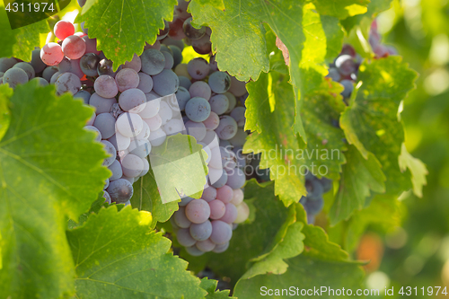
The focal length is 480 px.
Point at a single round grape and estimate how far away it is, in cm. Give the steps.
Location: (101, 103)
Opposite edges: (89, 100), (111, 106)
Apparent span = √((111 − 89)² + (106 − 100)²) = 23 px
Actual span ≈ 1.3 cm
Depth = focal length × actual span / apparent span = 480 × 1.3 / 23 = 27.1 cm
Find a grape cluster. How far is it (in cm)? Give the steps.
Location: (222, 152)
Opposite edges: (213, 57), (213, 250)
Apparent span = 250 − 57 = 193 px
Actual span ≈ 12.6 cm
Depth = focal length × actual span / apparent span = 480 × 12.6 / 193 = 31.3 cm
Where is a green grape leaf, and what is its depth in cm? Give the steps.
Location: (380, 117)
Opposite edges: (378, 59), (389, 192)
Apparent span = √((389 − 378)² + (192 − 59)²) = 133 px
Actual span ≈ 10.4 cm
Depth = focal length × actual span / apparent span = 480 × 10.4 / 133 = 37.5 cm
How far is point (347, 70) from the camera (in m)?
0.393
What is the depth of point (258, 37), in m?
0.280
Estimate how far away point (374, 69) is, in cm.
37.7
